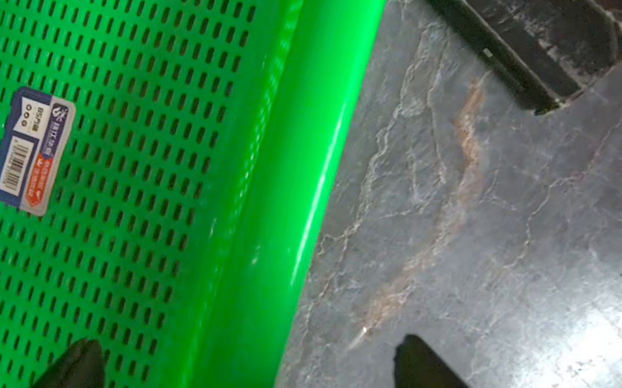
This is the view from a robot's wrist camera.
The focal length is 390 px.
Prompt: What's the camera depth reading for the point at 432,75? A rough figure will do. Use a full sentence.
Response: From the viewpoint of this photo, the point at 432,75 is 18 cm away.

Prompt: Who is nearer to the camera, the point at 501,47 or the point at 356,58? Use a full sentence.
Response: In this photo, of the point at 501,47 and the point at 356,58, the one closer to the camera is the point at 356,58.

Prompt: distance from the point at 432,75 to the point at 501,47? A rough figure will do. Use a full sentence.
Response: From the point at 432,75 to the point at 501,47 it is 3 cm.

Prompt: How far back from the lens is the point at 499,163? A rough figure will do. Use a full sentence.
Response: The point at 499,163 appears at a camera distance of 18 cm.

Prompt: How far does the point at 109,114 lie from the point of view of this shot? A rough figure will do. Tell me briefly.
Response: The point at 109,114 sits 16 cm from the camera.

